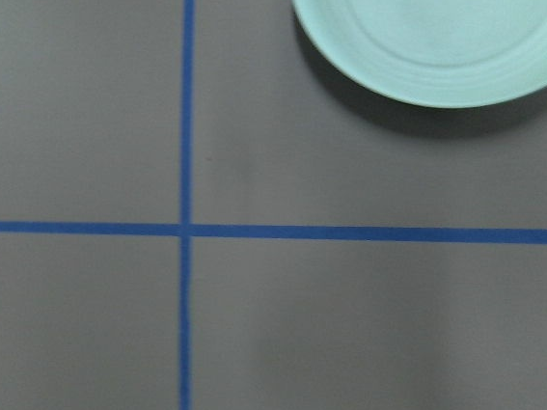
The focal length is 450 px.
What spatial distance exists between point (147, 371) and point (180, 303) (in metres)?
0.064

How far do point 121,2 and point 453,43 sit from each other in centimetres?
28.2

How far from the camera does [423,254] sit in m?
0.323

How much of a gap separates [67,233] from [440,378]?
0.324 meters

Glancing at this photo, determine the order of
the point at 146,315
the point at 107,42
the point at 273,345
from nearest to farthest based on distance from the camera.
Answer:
1. the point at 273,345
2. the point at 146,315
3. the point at 107,42

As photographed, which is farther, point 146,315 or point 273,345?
point 146,315

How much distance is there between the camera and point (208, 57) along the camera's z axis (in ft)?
1.223

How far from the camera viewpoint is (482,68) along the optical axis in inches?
12.31

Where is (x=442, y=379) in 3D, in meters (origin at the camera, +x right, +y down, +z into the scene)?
(0.119, 0.123, 0.314)

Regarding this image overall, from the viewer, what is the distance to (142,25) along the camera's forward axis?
1.276 ft

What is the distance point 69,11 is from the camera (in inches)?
16.01

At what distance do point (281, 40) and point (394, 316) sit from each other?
232 millimetres

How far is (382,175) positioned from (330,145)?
0.046 meters

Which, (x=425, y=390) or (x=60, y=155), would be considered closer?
(x=425, y=390)

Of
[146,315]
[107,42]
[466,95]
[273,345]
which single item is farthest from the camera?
[107,42]

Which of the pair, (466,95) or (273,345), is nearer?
(466,95)

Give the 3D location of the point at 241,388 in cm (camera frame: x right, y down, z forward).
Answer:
(-2.5, 14.3, 34.5)

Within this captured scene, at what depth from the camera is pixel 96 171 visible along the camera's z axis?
1.272 ft

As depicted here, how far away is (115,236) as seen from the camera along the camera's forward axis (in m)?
0.379

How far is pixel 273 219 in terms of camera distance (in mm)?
350

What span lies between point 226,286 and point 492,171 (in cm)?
21.5

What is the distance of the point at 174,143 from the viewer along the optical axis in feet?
1.225

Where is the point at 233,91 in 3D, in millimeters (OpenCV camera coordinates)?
(-32, -93, 365)
